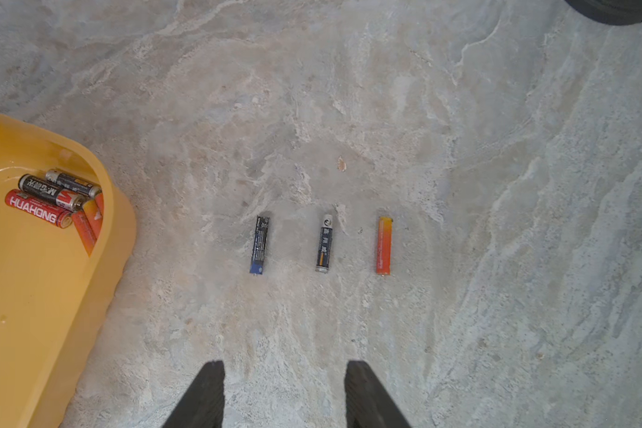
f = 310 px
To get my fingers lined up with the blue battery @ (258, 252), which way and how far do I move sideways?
Left: 0.022 meters

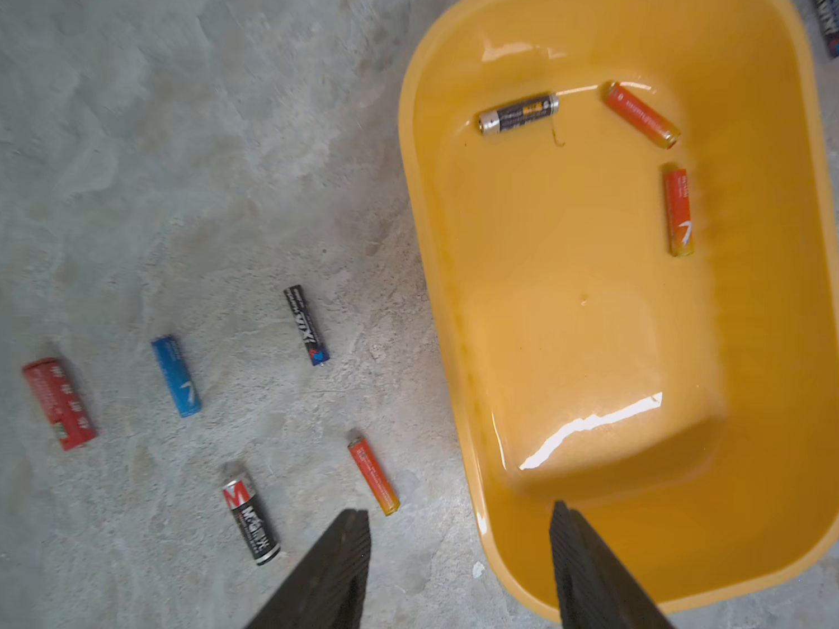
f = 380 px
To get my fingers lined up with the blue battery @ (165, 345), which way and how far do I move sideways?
Left: 0.158 meters

